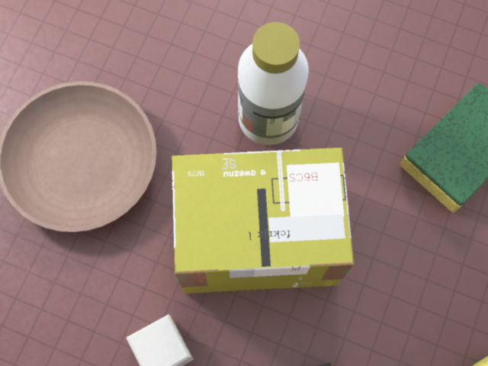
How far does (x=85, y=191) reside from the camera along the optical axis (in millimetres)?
548

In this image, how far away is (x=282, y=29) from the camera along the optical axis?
0.458 m

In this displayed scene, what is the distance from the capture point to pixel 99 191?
548 millimetres

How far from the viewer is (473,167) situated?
1.748 feet

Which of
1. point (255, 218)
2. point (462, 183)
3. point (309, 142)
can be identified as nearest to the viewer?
point (255, 218)

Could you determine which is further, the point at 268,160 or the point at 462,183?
the point at 462,183

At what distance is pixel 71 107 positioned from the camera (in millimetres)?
563

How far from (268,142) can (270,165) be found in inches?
3.52

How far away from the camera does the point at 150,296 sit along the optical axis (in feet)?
1.735

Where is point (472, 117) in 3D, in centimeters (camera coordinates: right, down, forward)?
(17.3, -4.9, 54.5)

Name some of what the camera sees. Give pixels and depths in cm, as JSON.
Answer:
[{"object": "sponge", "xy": [454, 152], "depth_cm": 53.6}, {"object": "block", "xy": [160, 345], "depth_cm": 48.7}]

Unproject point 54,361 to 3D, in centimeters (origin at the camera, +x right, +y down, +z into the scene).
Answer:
(-13.5, 12.8, 51.5)

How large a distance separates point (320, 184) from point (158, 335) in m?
0.150

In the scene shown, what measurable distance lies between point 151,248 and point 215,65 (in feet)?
0.516

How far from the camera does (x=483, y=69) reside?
0.585 meters

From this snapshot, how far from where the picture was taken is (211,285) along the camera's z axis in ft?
1.641

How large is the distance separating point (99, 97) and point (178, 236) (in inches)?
6.31

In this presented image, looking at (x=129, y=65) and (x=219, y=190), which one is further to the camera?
(x=129, y=65)
